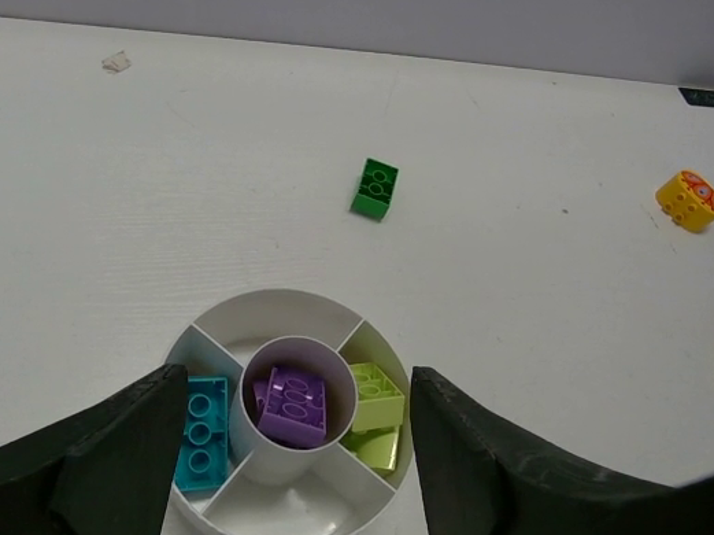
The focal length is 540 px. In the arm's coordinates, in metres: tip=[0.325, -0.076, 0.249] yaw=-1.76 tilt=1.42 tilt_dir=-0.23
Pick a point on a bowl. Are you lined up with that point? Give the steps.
Bowl: at (278, 534)
Where the gripper would land if lowered vertically: (222, 517)
Gap right in the image ≈ 0.037 m
Gap up in the image ≈ -0.007 m
Image right, in the arm's axes = (cos(yaw), sin(yaw)) = (cos(-1.76), sin(-1.76)) = (-0.188, -0.982)
Image up, in the arm's axes = (-sin(yaw), cos(yaw)) = (0.982, -0.188)
Move = gap right * image right + gap up * image up = 0.037 * (-0.188, -0.982) + (-0.007) * (0.982, -0.188) = (-0.014, -0.035) m
New position = tip + move = (0.325, -0.076) + (-0.014, -0.035) = (0.311, -0.111) m
Length of the move = sqrt((-0.014)^2 + (-0.035)^2) = 0.038 m
Lined up (within 0.02 m)? 0.038 >= 0.02, so no
